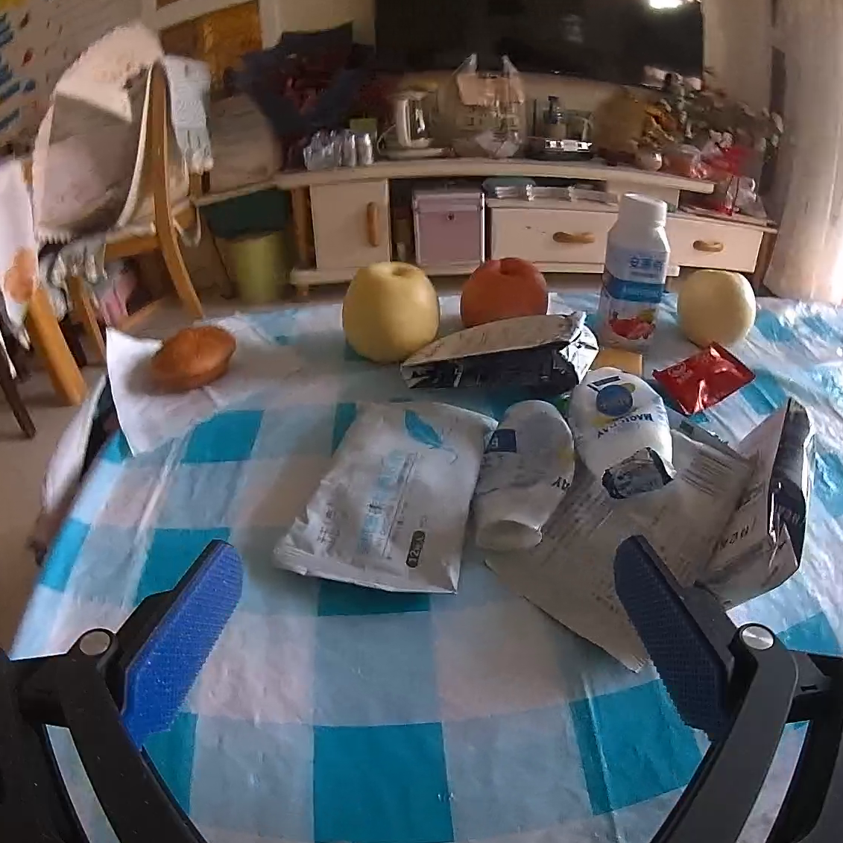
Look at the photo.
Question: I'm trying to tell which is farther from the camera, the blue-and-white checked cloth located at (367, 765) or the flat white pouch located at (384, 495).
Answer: the flat white pouch

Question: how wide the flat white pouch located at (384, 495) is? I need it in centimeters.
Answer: Around 8.3 centimeters across.

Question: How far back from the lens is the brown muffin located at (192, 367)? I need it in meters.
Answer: Roughly 0.335 meters from the viewpoint.

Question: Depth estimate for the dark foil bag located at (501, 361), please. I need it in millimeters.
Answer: Maybe 293 millimeters.

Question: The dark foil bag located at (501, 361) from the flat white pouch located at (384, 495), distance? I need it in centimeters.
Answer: Somewhere around 11.7 centimeters.

